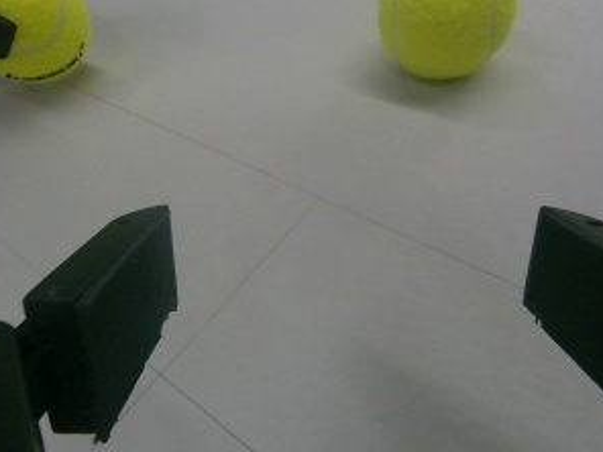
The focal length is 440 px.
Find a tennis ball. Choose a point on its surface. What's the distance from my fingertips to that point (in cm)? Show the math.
Where the fingertips would meet: pixel (344, 233), depth ≈ 11.2 cm
Tennis ball: pixel (449, 1), depth ≈ 19.6 cm
Forward = object depth − fingertip depth = 19.6 − 11.2 = 8.4 cm
Right of the fingertips ≈ 5.4 cm
Down from the fingertips ≈ -9.8 cm
Distance = √(forward² + right² + down²) = √(8.4² + 5.4² + (-9.8)²) = 14.0 cm
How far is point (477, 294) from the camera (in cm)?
15.4
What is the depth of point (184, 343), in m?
0.152
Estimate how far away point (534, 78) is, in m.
0.236
